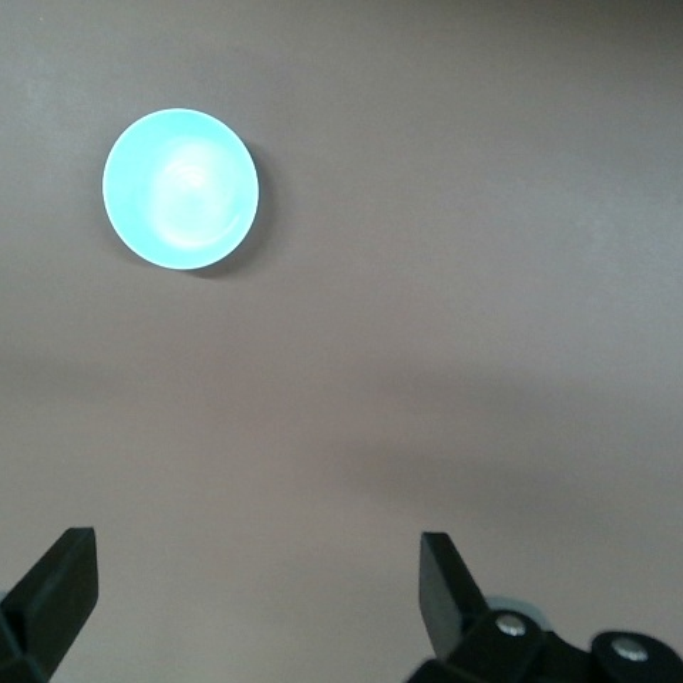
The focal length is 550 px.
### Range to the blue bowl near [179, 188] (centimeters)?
Depth: 45.6 cm.

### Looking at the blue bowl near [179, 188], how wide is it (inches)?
4.9 in, roughly.

